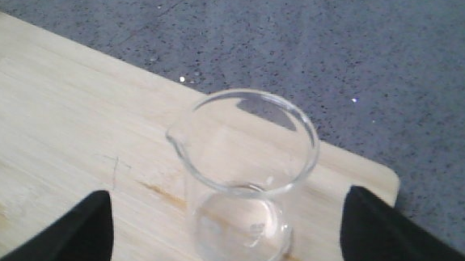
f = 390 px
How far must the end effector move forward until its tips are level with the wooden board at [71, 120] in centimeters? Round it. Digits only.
11

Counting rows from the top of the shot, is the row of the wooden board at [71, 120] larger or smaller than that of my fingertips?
smaller

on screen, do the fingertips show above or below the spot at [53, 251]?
above

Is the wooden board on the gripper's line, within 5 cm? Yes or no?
no

